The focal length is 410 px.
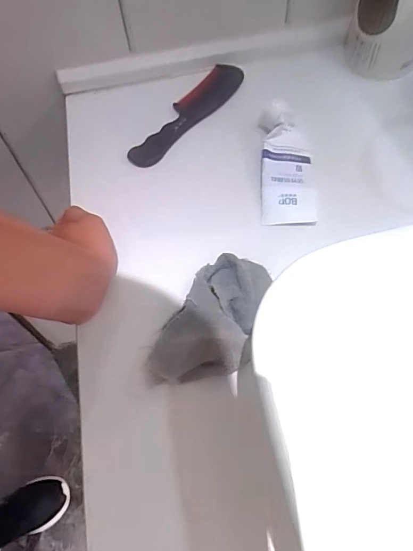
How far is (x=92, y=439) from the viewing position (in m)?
0.33

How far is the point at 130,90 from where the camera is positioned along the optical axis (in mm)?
573

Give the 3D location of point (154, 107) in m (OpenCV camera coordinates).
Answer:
(-0.075, -0.240, 0.596)

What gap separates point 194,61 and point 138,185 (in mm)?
222

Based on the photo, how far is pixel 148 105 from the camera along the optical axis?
59.2 cm

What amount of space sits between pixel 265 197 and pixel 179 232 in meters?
0.35

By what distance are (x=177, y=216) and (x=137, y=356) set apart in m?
0.42

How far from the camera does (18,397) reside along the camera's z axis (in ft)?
3.63

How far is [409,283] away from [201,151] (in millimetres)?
400

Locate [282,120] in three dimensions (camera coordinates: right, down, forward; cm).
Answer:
(8.5, -17.3, 46.3)

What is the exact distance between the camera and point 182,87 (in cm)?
58.1

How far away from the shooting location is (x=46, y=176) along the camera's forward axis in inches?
23.42

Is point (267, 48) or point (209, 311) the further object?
point (267, 48)

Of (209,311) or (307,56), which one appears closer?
(209,311)

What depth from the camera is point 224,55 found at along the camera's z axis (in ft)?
1.85

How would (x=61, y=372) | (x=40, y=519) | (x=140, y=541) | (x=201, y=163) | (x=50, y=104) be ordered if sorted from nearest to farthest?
(x=140, y=541) → (x=50, y=104) → (x=201, y=163) → (x=40, y=519) → (x=61, y=372)

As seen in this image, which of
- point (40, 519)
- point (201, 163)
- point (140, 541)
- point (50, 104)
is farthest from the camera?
point (40, 519)

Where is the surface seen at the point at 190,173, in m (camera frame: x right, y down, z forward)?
(-0.025, -0.160, 0.653)

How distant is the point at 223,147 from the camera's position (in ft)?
1.88

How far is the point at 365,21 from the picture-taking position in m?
0.52

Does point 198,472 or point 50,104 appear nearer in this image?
point 198,472

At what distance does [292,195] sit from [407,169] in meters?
0.16

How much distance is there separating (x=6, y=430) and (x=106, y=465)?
91.5 centimetres
